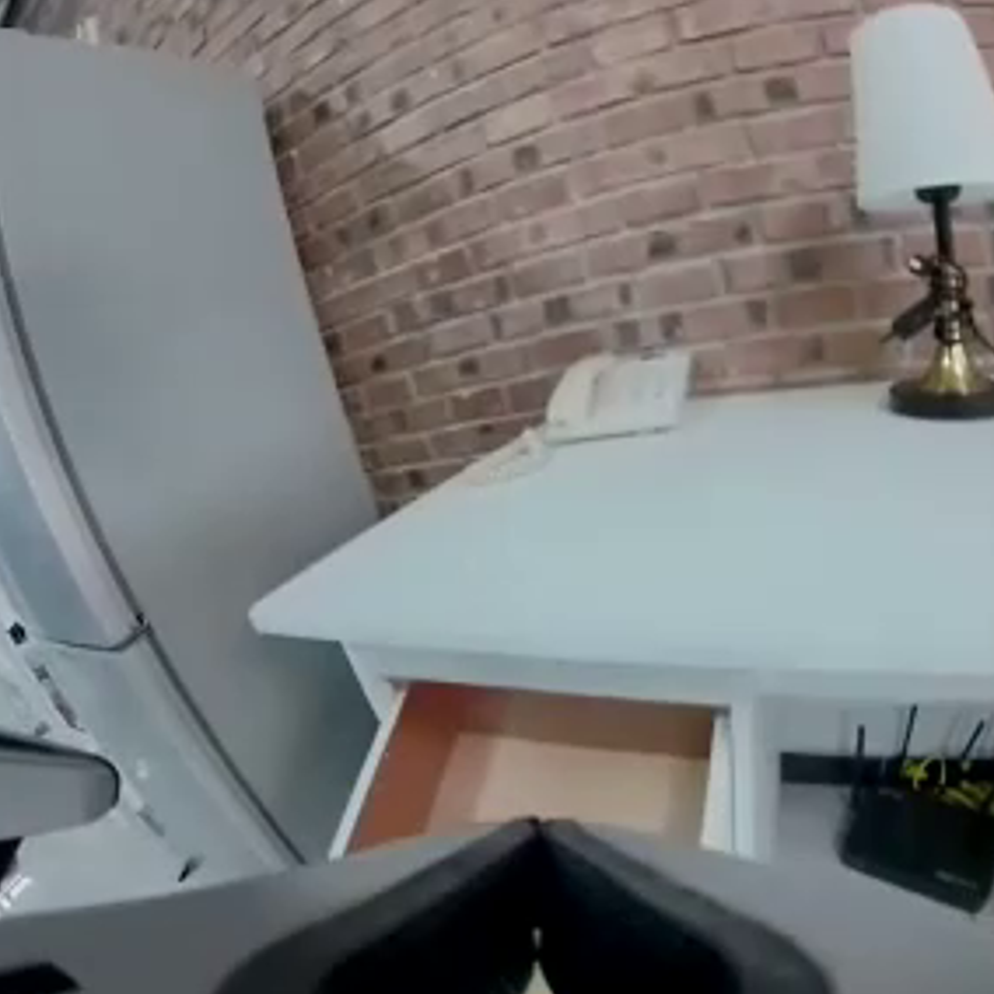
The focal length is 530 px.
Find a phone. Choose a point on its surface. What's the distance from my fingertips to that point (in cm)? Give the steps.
Where the fingertips would meet: pixel (516, 810), depth ≈ 10.7 cm
Phone: pixel (614, 390), depth ≈ 65.6 cm
Ahead = object depth - fingertip depth = 65.6 - 10.7 = 54.9 cm
Right of the fingertips ≈ 9.0 cm
Down from the fingertips ≈ -27.4 cm
Straight-line distance = sqrt(ahead^2 + right^2 + down^2) = sqrt(54.9^2 + 9.0^2 + (-27.4)^2) = 62.0 cm
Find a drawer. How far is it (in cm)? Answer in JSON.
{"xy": [547, 761], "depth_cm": 47.9}
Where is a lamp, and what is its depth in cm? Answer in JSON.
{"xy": [932, 152], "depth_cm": 31.1}
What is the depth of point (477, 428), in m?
0.91
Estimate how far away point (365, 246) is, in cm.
81.9
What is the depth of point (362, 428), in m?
1.00
